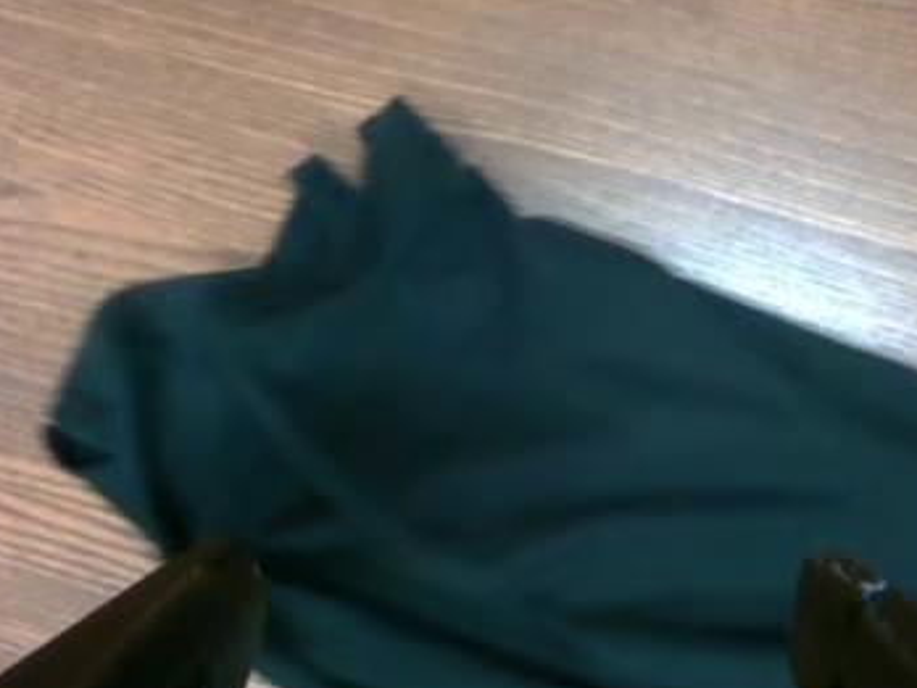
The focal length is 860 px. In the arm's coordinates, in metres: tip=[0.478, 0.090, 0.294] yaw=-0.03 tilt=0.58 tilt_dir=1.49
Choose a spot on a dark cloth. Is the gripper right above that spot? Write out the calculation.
Dark cloth: at (528, 454)
Spot straight below the gripper: (501, 428)
Error right in the picture ≈ 0.012 m
Error up in the picture ≈ -0.012 m
Picture right, in the arm's axes = (cos(yaw), sin(yaw)) = (cos(-0.03), sin(-0.03)) = (1.000, -0.030)
Picture up, in the arm's axes = (-sin(yaw), cos(yaw)) = (0.030, 1.000)
Move = error right × picture right + error up × picture up = 0.012 × (1.000, -0.030) + (-0.012) × (0.030, 1.000) = (0.012, -0.012) m
Goal = tip + move = (0.478, 0.090) + (0.012, -0.012) = (0.490, 0.078) m
Distance to move = √(0.012² + (-0.012)²) = 0.017 m
Lined up (within 0.02 m)? 0.017 < 0.02, so yes
